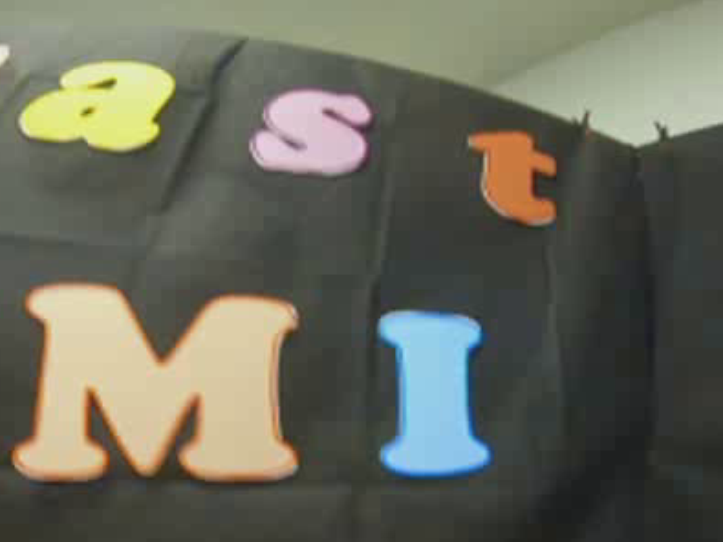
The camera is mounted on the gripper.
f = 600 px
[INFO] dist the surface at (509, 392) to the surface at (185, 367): 42.1 centimeters
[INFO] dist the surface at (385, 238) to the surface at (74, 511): 54.2 centimeters
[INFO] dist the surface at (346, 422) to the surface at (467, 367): 18.1 centimeters
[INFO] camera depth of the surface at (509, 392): 73.9 centimeters
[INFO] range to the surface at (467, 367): 73.8 centimeters
